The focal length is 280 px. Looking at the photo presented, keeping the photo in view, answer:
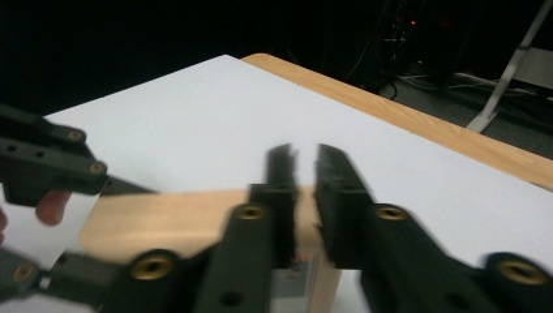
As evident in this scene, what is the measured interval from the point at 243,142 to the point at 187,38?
0.87m

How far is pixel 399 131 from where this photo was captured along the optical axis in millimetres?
378

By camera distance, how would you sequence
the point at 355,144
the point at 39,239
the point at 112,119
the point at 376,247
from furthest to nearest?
the point at 112,119
the point at 355,144
the point at 39,239
the point at 376,247

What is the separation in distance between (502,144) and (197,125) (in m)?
0.42

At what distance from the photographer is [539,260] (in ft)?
0.78

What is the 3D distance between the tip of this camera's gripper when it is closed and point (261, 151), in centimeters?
23.9

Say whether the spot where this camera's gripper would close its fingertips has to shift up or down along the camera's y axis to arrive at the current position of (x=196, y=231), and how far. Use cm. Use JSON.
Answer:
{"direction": "down", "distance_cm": 2.3}

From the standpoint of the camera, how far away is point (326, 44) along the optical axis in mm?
1563

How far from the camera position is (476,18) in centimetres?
137.5

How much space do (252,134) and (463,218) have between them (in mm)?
252

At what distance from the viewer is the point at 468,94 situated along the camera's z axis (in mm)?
1701

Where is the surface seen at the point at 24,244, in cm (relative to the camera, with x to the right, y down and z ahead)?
(-22.6, 7.8, 25.3)

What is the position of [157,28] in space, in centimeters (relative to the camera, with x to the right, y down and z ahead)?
(-40.2, -44.0, 95.7)

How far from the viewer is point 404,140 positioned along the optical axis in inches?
14.30

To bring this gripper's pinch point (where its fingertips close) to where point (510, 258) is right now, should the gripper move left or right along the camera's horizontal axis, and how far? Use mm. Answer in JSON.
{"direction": "right", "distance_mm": 39}

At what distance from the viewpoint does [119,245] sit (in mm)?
116

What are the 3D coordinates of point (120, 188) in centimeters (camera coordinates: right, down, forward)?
(-7.8, 1.6, 14.2)

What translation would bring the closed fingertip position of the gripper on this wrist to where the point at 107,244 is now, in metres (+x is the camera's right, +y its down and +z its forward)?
(-0.078, 0.028, 0.004)

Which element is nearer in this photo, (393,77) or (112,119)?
(112,119)

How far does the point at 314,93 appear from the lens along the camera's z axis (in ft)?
1.51

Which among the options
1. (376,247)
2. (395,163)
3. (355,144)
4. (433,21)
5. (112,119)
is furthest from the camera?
(433,21)

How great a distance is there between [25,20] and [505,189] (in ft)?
3.36

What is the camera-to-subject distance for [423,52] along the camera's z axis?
6.018 feet

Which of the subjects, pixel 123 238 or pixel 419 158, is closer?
pixel 123 238

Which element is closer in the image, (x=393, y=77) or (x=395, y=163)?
(x=395, y=163)

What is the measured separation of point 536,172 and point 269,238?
423 millimetres

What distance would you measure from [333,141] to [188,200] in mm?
260
